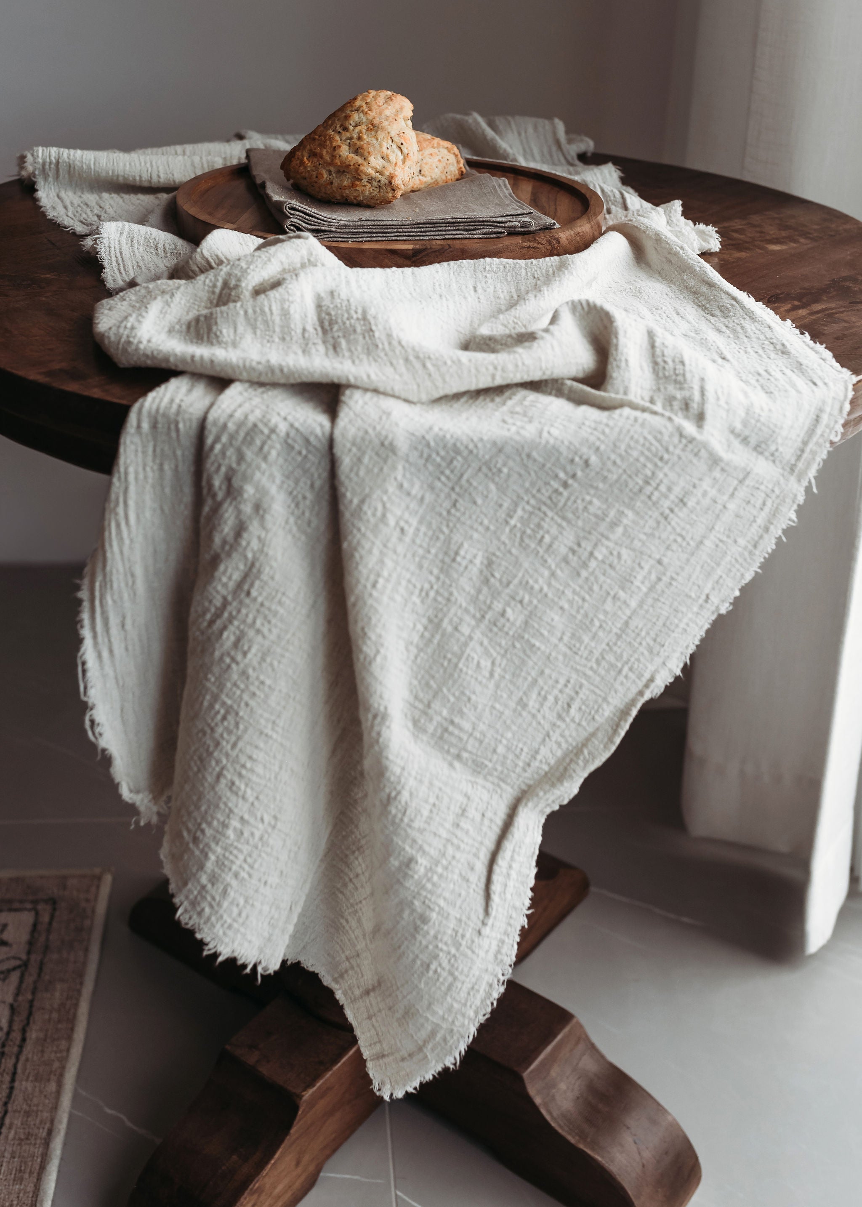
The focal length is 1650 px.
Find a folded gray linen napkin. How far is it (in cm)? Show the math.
Location: (401, 215)
Edges: (266, 198), (555, 222)
Apparent span = sqrt((555 - 266)^2 + (222 - 198)^2) = 290 px
Actual span ≈ 24.0 cm
Distance from the camera = focal length * actual span / apparent span = 1650 * 24.0 / 290 = 136.6 cm
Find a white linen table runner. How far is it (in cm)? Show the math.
Location: (420, 571)
Edges: (232, 955), (609, 173)
Apparent span = sqrt((609 - 232)^2 + (955 - 173)^2) = 868 px
Actual span ≈ 60.9 cm
Distance from the camera = focal length * actual span / apparent span = 1650 * 60.9 / 868 = 115.8 cm
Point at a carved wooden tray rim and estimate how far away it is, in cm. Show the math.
Location: (397, 250)
Edges: (176, 206), (600, 228)
Apparent span = sqrt((600 - 176)^2 + (228 - 206)^2) = 425 px
Actual span ≈ 35.5 cm
Distance from the camera = focal length * actual span / apparent span = 1650 * 35.5 / 425 = 137.8 cm
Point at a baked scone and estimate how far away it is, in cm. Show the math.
Location: (359, 152)
Edges: (293, 184), (411, 126)
Apparent span = sqrt((411 - 293)^2 + (184 - 126)^2) = 131 px
Actual span ≈ 10.9 cm
Distance from the camera = focal length * actual span / apparent span = 1650 * 10.9 / 131 = 137.3 cm
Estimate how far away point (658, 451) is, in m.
1.117
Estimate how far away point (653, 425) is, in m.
1.118
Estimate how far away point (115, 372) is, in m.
1.179
